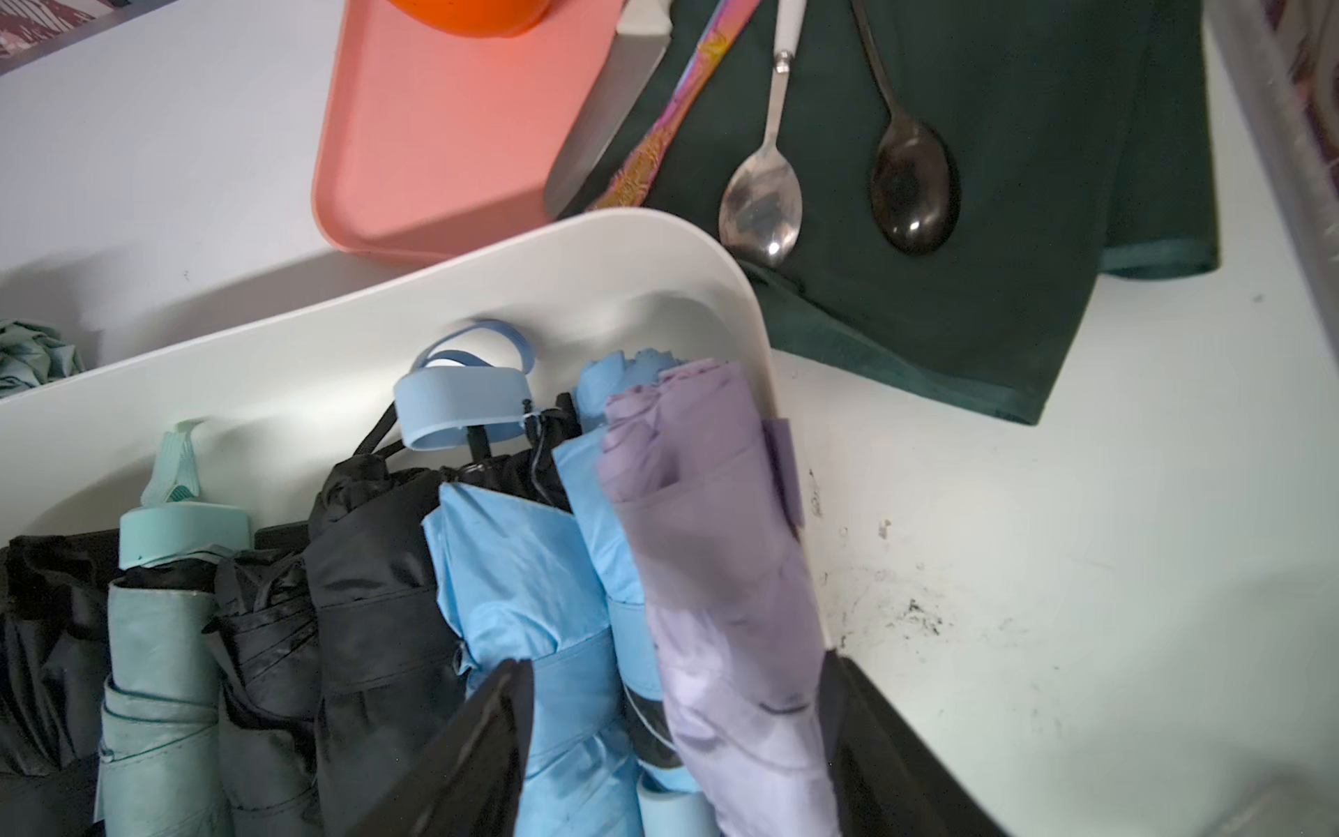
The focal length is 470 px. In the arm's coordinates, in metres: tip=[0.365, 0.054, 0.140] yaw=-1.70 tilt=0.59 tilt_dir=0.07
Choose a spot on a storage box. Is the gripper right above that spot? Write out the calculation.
Storage box: pixel (363, 347)
Where the gripper would land: (688, 635)
Error right in the picture ≈ -0.153 m
Error up in the picture ≈ 0.091 m
Picture right, in the arm's axes = (cos(yaw), sin(yaw)) = (cos(-1.70), sin(-1.70)) = (-0.129, -0.992)
Picture up, in the arm's axes = (-sin(yaw), cos(yaw)) = (0.992, -0.129)
Move = error right · picture right + error up · picture up = -0.153 · (-0.129, -0.992) + 0.091 · (0.992, -0.129) = (0.110, 0.140) m
Goal = tip + move = (0.365, 0.054) + (0.110, 0.140) = (0.475, 0.194) m
Length of the move = √(0.110² + 0.140²) = 0.178 m
Lined up (within 0.02 m)? 0.178 ≥ 0.02, so no
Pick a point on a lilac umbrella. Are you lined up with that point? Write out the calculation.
Lilac umbrella: pixel (724, 580)
Where the gripper would land: (688, 635)
Error right in the picture ≈ 0.009 m
Error up in the picture ≈ 0.013 m
Picture right, in the arm's axes = (cos(yaw), sin(yaw)) = (cos(-1.70), sin(-1.70)) = (-0.129, -0.992)
Picture up, in the arm's axes = (-sin(yaw), cos(yaw)) = (0.992, -0.129)
Move = error right · picture right + error up · picture up = 0.009 · (-0.129, -0.992) + 0.013 · (0.992, -0.129) = (0.012, -0.011) m
Goal = tip + move = (0.365, 0.054) + (0.012, -0.011) = (0.377, 0.043) m
Length of the move = √(0.012² + (-0.011)²) = 0.016 m
Lined up (within 0.02 m)? 0.016 < 0.02, so yes
